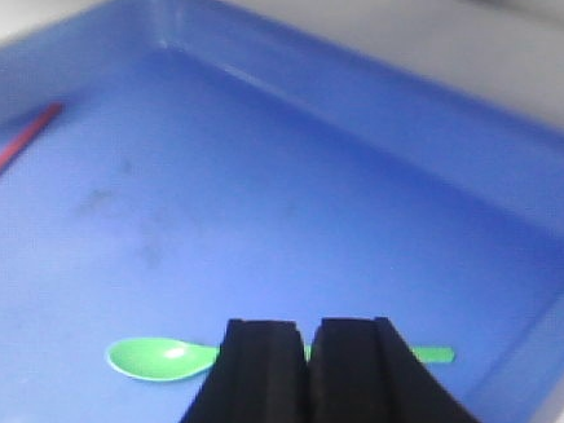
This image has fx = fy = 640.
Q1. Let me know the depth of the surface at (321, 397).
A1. about 9.4 cm

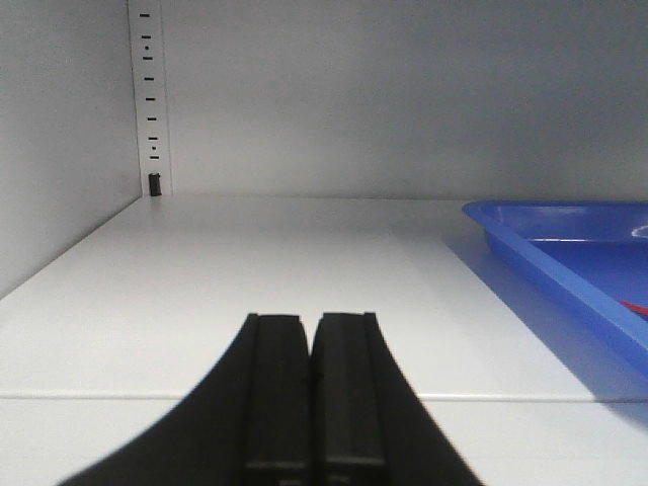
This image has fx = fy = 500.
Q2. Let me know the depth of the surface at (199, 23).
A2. about 49.1 cm

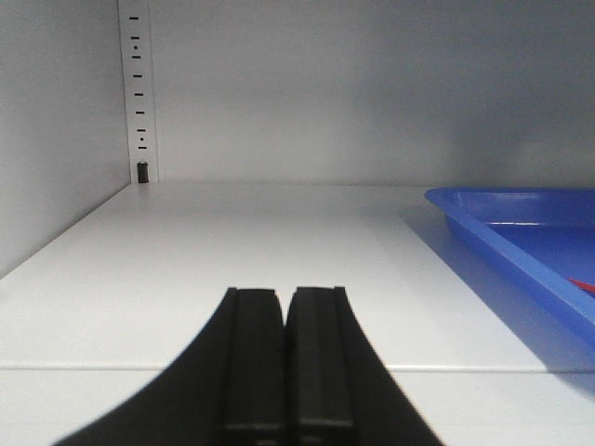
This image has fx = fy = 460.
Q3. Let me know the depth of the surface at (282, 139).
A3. about 53.2 cm

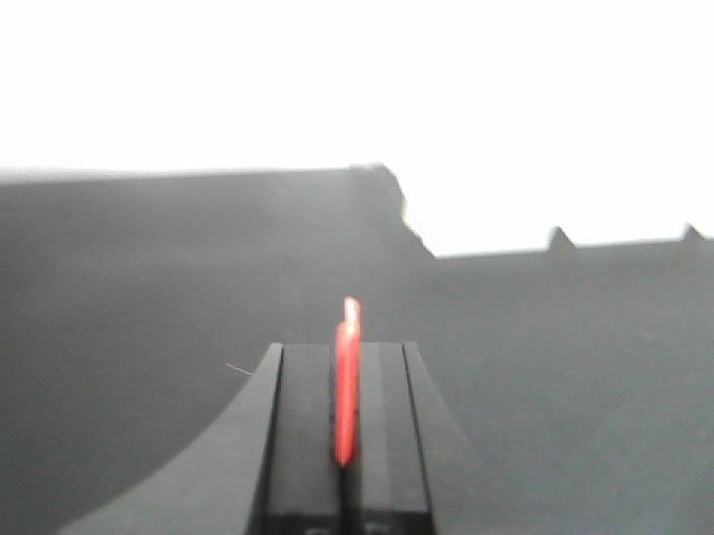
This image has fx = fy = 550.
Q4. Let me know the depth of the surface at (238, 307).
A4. about 53.3 cm

